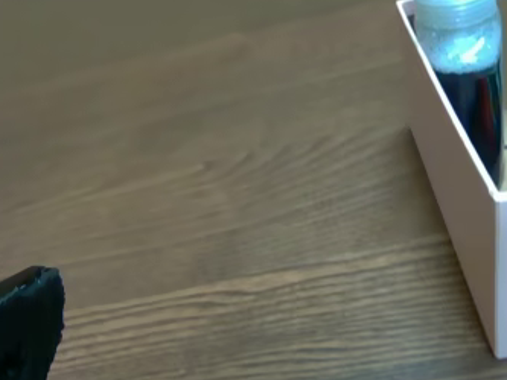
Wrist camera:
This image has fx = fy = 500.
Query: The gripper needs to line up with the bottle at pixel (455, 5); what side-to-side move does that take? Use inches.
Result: Roughly 3.2 in to the right for the bottle at pixel (455, 5).
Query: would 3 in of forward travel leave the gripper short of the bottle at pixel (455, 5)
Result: Yes.
